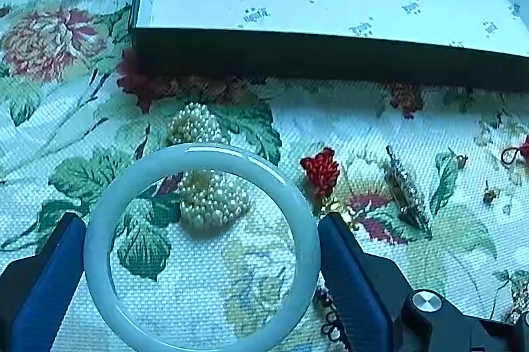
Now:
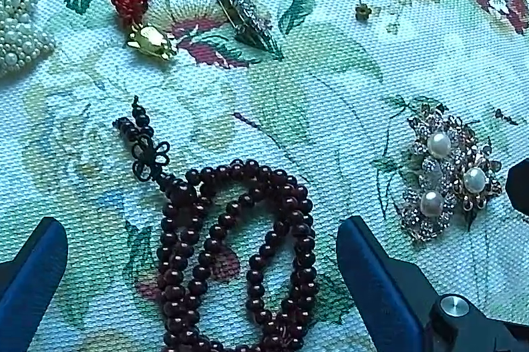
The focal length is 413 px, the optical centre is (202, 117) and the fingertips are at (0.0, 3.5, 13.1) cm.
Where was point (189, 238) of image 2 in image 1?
out of view
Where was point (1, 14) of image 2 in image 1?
[211, 172]
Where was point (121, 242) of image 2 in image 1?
out of view
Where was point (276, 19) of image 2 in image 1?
[428, 200]
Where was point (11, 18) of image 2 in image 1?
[219, 176]
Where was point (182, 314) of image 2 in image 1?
out of view
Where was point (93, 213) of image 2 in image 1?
out of view
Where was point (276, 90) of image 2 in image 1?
[425, 265]
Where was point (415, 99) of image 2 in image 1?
[516, 273]
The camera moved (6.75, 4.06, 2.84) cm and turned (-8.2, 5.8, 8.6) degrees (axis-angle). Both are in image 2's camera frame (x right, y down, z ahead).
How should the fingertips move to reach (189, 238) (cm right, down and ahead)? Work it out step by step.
Same point in image 1: out of view, so can't triangulate
Depth ≈ 12.3 cm
Right of the camera = (x - centre x) × depth / focal length = (189 - 202) × 12.3 / 413 = -0.4 cm
Down from the camera = (y - centre y) × depth / focal length = (238 - 117) × 12.3 / 413 = 3.6 cm
From the fingertips = (right, down, depth) - fingertips = (-0.4, 3.6, 12.3) - (0.0, 3.5, 13.1) = (-0.4, 0.1, -0.8) cm
Between the fingers? yes
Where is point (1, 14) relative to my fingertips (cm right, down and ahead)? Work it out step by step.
Same point in image 1: (211, 172)
Lens distortion: too large to triangulate
Depth ≈ 15.0 cm
Right of the camera ≈ -8.2 cm
Down from the camera ≈ -4.2 cm
From the fingertips = (right, down, depth) - fingertips = (-8.2, -4.2, 15.0) - (0.0, 3.5, 13.1) = (-8.2, -7.7, 1.9) cm
Between the fingers? no
